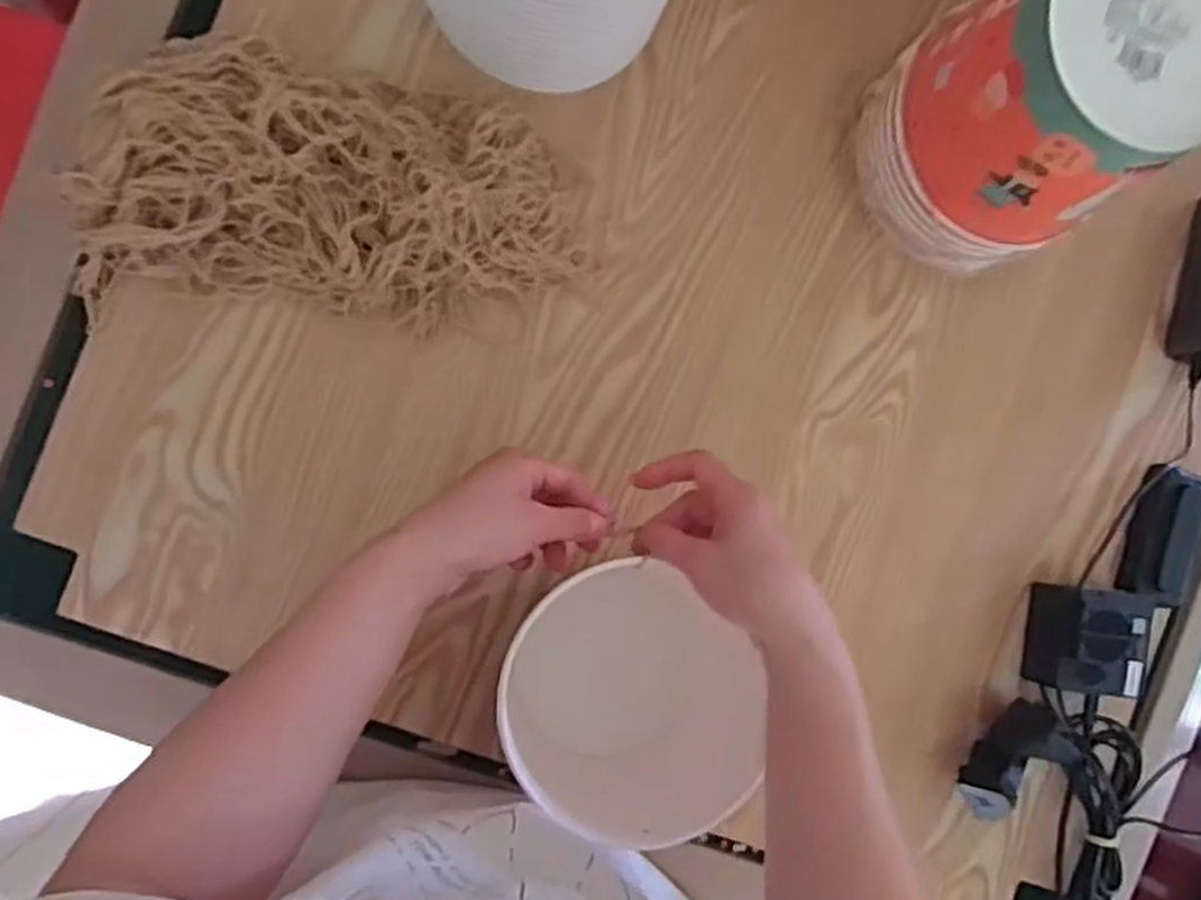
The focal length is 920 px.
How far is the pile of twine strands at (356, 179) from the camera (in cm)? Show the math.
Endpoints: (66, 179), (579, 206)
True size ≈ 32.1 cm
Size in pixels = sqrt((579 - 66)^2 + (206 - 179)^2) = 514 px
Depth = focal length * true size / size in pixels = 920 * 32.1 / 514 = 57.5 cm
